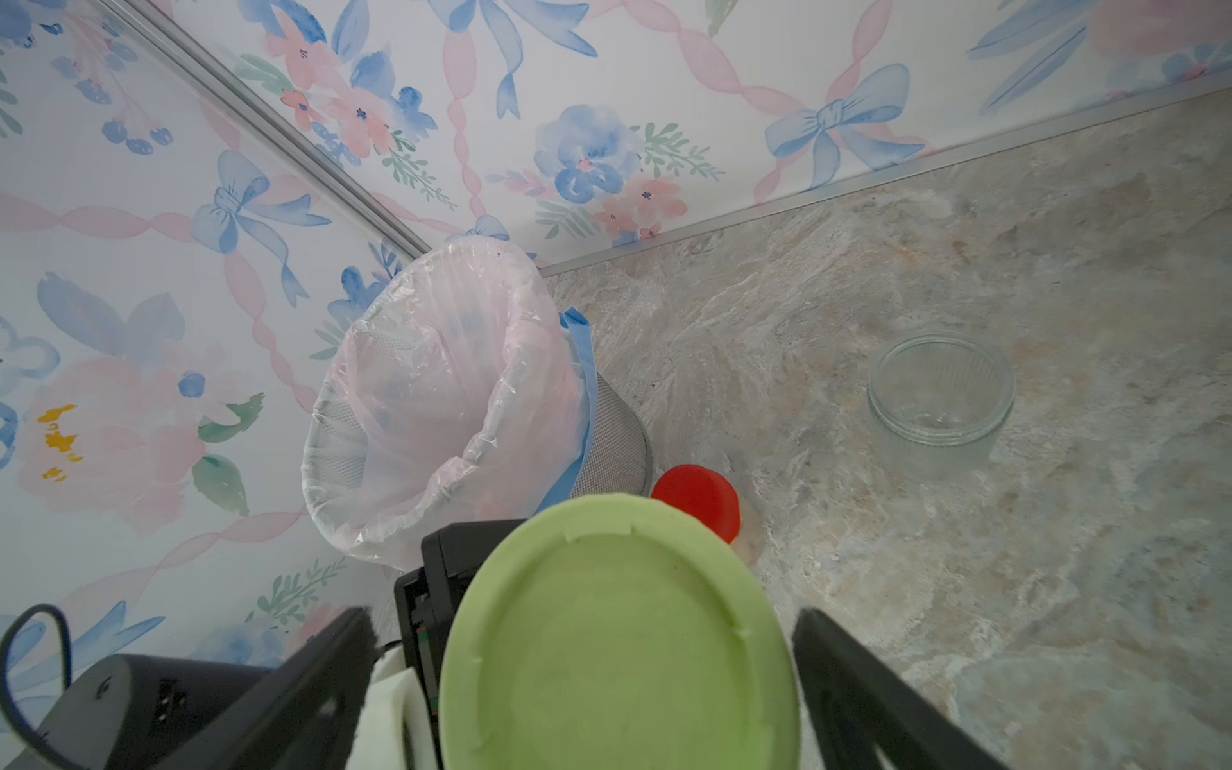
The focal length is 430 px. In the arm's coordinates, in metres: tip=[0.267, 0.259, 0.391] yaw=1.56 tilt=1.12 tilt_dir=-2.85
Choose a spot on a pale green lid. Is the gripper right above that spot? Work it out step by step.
Pale green lid: at (619, 639)
Spot straight below the gripper: (599, 632)
Error right in the image ≈ 0.003 m
Error up in the image ≈ -0.001 m
Image right, in the arm's axes = (cos(yaw), sin(yaw)) = (cos(1.56), sin(1.56)) = (0.011, 1.000)
Image up, in the arm's axes = (-sin(yaw), cos(yaw)) = (-1.000, 0.011)
Move = error right * image right + error up * image up = 0.003 * (0.011, 1.000) + (-0.001) * (-1.000, 0.011) = (0.001, 0.003) m
New position = tip + move = (0.267, 0.259) + (0.001, 0.003) = (0.268, 0.262) m
Length of the move = sqrt(0.001^2 + 0.003^2) = 0.003 m
Lined up (within 0.02 m)? 0.003 < 0.02, so yes
